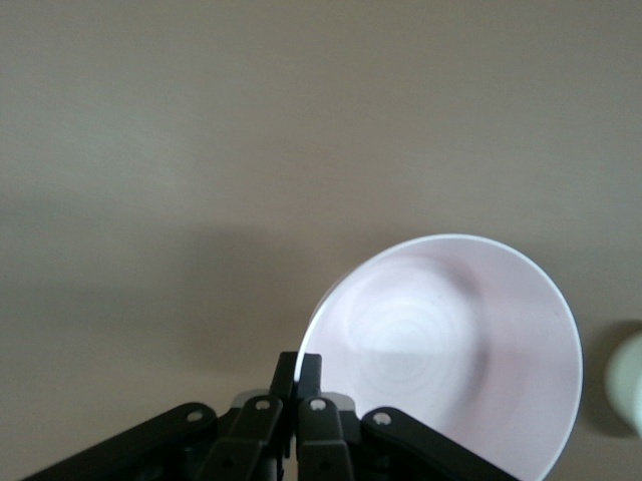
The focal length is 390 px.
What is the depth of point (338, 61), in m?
0.31
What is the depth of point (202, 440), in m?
0.11
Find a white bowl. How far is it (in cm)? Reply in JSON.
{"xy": [448, 330], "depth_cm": 17.8}
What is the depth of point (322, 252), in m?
0.33
